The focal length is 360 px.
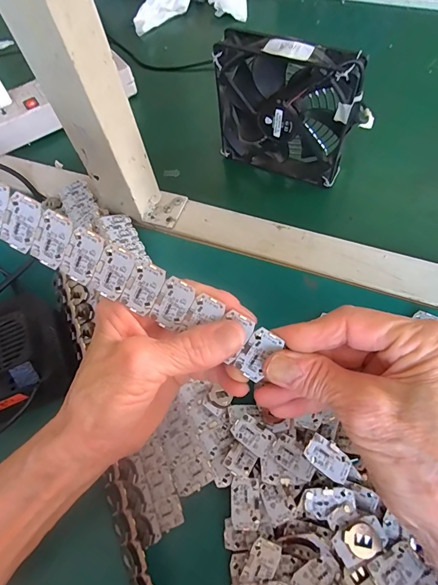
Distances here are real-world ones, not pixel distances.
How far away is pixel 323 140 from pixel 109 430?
31.4 cm

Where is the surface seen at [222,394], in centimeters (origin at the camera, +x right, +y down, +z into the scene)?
(0.2, 7.4, 26.4)

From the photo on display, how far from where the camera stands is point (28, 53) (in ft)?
0.76

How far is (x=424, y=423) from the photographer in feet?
0.48

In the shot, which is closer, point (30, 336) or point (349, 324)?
point (349, 324)

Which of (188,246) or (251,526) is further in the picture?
(188,246)

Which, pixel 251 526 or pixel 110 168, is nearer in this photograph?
pixel 251 526

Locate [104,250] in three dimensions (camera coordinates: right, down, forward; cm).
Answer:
(-5.9, -2.2, 18.9)

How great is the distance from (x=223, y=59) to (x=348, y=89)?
0.344ft

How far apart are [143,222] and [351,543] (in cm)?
29.7

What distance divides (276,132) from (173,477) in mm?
298

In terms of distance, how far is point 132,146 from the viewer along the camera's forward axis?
0.31 metres

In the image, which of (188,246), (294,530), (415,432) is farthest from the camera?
(188,246)

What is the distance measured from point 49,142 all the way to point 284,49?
0.30 m

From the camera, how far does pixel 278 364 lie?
0.18 metres

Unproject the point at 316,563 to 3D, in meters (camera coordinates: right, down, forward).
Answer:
(0.057, 0.158, 0.213)

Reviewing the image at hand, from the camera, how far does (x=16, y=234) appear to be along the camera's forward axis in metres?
0.19

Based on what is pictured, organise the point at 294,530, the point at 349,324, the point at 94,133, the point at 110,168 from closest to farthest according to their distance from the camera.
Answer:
1. the point at 349,324
2. the point at 294,530
3. the point at 94,133
4. the point at 110,168

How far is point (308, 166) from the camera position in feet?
1.21

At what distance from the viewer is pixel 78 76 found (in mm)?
229

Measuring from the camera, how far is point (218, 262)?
1.083 ft

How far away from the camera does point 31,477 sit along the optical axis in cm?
19.0

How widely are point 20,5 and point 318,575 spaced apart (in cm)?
36.5
